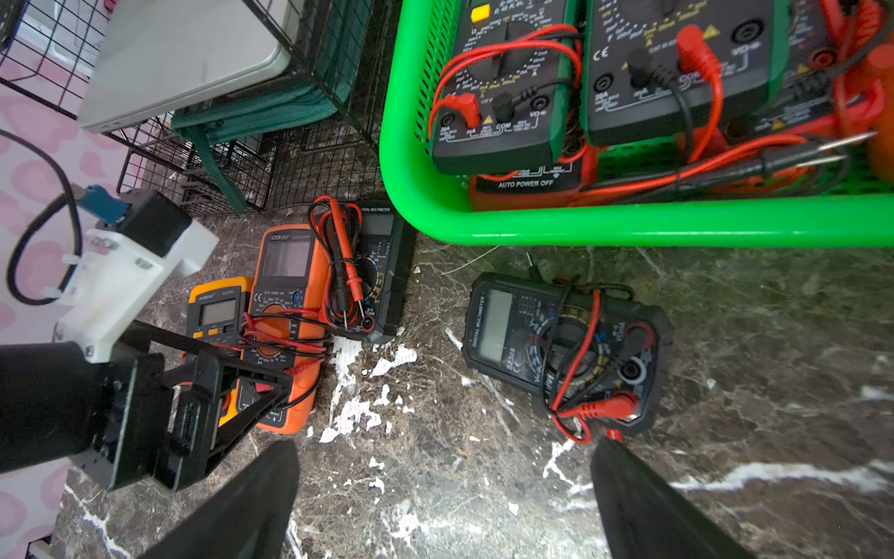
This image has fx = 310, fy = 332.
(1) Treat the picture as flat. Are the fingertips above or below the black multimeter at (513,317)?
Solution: below
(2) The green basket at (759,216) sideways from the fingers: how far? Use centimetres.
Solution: 11.5 right
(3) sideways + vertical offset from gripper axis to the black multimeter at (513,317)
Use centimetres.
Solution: 4.4 right and 2.3 down
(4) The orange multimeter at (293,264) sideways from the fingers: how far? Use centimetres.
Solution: 13.9 left
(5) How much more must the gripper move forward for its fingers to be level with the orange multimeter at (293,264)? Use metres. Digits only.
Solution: 0.198
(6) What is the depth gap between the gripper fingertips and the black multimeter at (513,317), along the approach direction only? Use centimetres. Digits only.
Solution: 10.9
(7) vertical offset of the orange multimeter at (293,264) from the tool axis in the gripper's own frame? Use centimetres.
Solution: 2.8 down
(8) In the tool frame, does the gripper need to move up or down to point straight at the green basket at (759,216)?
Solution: up
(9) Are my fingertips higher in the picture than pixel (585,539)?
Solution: yes
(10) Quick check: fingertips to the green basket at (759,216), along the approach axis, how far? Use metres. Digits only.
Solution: 0.051
